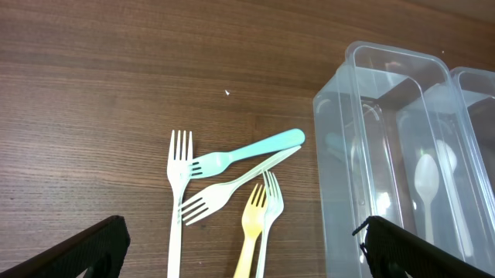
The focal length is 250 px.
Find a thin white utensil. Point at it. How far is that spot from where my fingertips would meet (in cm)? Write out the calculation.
Where the fingertips would meet: at (243, 228), depth ≈ 9.5 cm
Thin white utensil: at (206, 201), depth ≈ 26.9 cm
Ahead = object depth - fingertip depth = 26.9 - 9.5 = 17.4 cm
Right of the fingertips ≈ -4.1 cm
Down from the fingertips ≈ 3.3 cm
Straight-line distance = √(ahead² + right² + down²) = √(17.4² + (-4.1)² + 3.3²) = 18.2 cm
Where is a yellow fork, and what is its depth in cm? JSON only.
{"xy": [253, 215], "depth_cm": 27.5}
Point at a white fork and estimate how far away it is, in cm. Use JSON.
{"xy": [178, 168], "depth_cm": 27.3}
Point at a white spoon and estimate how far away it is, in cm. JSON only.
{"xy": [427, 180], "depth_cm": 31.4}
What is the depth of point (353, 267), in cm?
23.5
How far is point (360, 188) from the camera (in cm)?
23.0
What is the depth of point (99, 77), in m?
0.290
